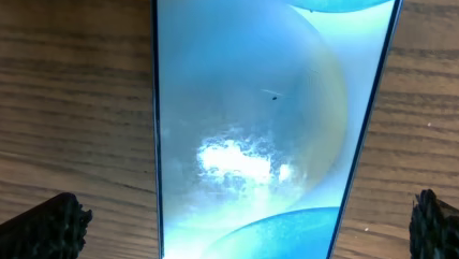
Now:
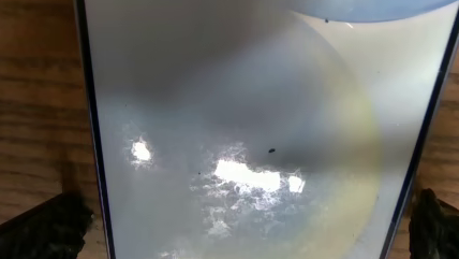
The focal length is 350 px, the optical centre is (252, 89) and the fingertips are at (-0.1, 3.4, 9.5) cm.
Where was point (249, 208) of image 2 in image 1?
[257, 141]
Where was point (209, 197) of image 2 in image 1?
[230, 132]
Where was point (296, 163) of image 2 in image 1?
[291, 108]
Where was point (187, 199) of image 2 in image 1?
[214, 134]
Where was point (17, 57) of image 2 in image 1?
[101, 35]
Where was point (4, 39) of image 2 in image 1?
[93, 22]
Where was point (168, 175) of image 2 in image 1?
[202, 117]
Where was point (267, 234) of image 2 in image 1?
[270, 161]
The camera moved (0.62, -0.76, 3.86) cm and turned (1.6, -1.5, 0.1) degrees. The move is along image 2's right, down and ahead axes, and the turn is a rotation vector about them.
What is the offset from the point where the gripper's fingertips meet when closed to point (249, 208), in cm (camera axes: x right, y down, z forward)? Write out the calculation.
Same point in image 1: (257, 141)
Lens distortion: small
With the camera's turn undone = (257, 141) rotated by (-1.6, 1.5, -0.1) degrees = (266, 151)
Disparity in y = 151 - 208 = -57 px
Pixels from centre = 151 - 89 = 62 px
Depth = (focal length * move down - pixels from centre * move ahead) / disparity = (350 * (-0.76) - 62 * 3.86) / (-57) = (-266 - 239.32) / (-57) = -505.32 / (-57) = 8.9 cm
Right of the camera = (x - centre x) * depth / focal length = (249 - 252) * 8.9 / 350 = -0.1 cm
Down from the camera = (y - centre y) * depth / focal length = (208 - 89) * 8.9 / 350 = 3.0 cm
From the fingertips = (right, down, depth) - fingertips = (-0.1, 3.0, 8.9) - (-0.1, 3.4, 9.5) = (0.0, -0.4, -0.6) cm
Between the fingers? yes
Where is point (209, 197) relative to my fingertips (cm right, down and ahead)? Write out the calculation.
Same point in image 1: (230, 132)
Lens distortion: small
With the camera's turn undone = (230, 132) rotated by (-1.6, 1.5, -0.1) degrees = (239, 142)
Disparity in y = 142 - 197 = -55 px
Pixels from centre = 142 - 89 = 53 px
Depth = (focal length * move down - pixels from centre * move ahead) / disparity = (350 * (-0.76) - 53 * 3.86) / (-55) = (-266 - 204.58) / (-55) = -470.58 / (-55) = 8.6 cm
Right of the camera = (x - centre x) * depth / focal length = (209 - 252) * 8.6 / 350 = -1.1 cm
Down from the camera = (y - centre y) * depth / focal length = (197 - 89) * 8.6 / 350 = 2.7 cm
From the fingertips = (right, down, depth) - fingertips = (-1.1, 2.7, 8.6) - (-0.1, 3.4, 9.5) = (-1.0, -0.7, -0.9) cm
Between the fingers? maybe
